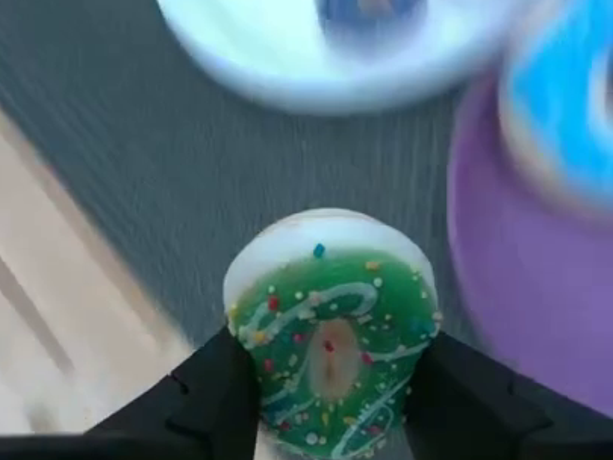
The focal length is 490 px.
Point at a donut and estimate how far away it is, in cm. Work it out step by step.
Pixel: (329, 280)
Edge pixels: (255, 362), (436, 298)
Size in the image = √((436 − 255)² + (362 − 298)²) = 192 px
True size ≈ 3.3 cm
Distance = focal length × true size ÷ size in the image = 490 × 3.3 ÷ 192 = 8.4 cm
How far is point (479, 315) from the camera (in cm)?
17.8
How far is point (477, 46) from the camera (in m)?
0.19
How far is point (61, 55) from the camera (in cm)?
26.5
